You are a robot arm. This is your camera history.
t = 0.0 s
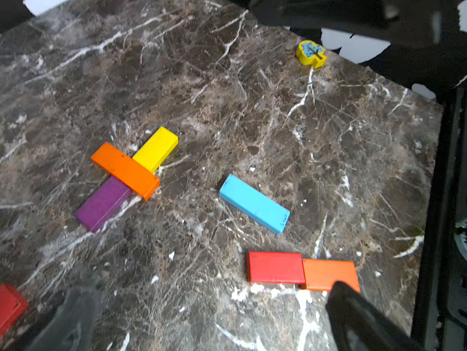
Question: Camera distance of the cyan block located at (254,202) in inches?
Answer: 11.7

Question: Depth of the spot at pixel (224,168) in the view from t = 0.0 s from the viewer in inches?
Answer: 12.8

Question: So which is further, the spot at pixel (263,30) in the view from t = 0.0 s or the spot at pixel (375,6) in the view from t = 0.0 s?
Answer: spot at pixel (263,30) in the view from t = 0.0 s

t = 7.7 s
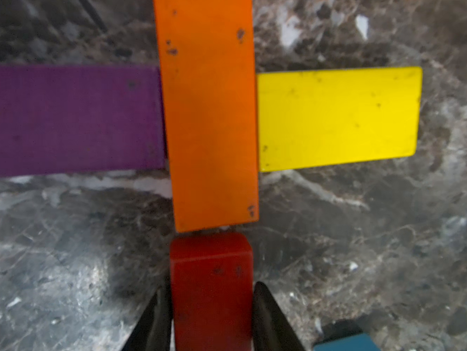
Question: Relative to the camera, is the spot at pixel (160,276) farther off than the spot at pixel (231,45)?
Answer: Yep

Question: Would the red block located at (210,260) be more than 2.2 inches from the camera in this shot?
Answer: Yep

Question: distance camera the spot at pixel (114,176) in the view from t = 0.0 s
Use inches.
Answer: 10.8

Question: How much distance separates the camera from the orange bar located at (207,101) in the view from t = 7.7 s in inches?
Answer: 2.8

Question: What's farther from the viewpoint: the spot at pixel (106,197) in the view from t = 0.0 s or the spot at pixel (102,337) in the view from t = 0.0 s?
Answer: spot at pixel (106,197) in the view from t = 0.0 s

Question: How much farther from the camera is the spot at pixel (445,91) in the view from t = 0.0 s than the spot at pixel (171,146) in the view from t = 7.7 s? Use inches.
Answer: 17.0

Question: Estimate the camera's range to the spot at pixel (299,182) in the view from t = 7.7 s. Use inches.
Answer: 4.0

